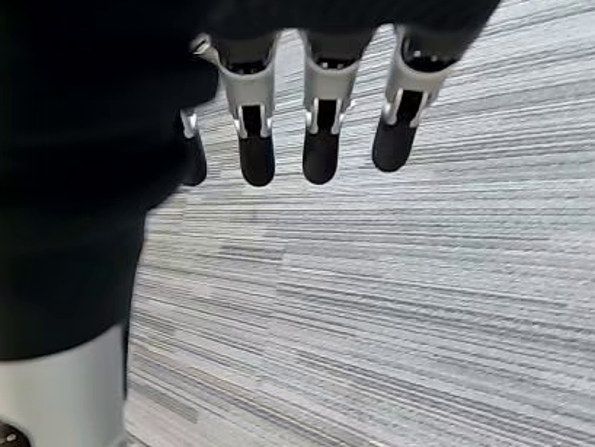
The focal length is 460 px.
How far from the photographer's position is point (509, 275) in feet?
1.983

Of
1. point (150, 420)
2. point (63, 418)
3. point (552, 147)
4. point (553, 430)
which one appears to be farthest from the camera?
point (150, 420)

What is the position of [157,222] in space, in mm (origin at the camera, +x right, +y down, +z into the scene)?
(-349, -5, 1106)

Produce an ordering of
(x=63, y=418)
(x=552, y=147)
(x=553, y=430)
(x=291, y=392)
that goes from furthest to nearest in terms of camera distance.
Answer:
(x=291, y=392) > (x=552, y=147) > (x=553, y=430) > (x=63, y=418)

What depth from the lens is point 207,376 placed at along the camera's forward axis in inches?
33.71

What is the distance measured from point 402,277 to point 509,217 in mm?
154

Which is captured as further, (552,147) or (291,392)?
(291,392)

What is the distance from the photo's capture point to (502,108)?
676 mm

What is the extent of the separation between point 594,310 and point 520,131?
0.243 metres

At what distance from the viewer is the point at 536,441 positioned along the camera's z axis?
531 millimetres

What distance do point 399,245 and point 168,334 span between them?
1.800 ft

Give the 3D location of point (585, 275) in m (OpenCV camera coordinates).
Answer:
(0.320, 0.062, 0.560)

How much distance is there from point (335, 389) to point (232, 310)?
269mm

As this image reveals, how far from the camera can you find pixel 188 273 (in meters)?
0.977

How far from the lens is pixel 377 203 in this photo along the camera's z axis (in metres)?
0.747

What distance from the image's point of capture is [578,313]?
1.808 ft

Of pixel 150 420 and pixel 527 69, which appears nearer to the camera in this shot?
pixel 527 69

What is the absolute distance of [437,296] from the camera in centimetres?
64.7

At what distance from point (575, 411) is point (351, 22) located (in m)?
0.584

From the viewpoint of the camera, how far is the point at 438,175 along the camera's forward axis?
0.700 metres

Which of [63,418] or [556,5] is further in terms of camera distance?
[556,5]

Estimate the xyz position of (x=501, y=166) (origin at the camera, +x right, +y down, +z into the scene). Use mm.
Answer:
(262, -71, 652)

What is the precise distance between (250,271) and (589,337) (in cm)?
52.3
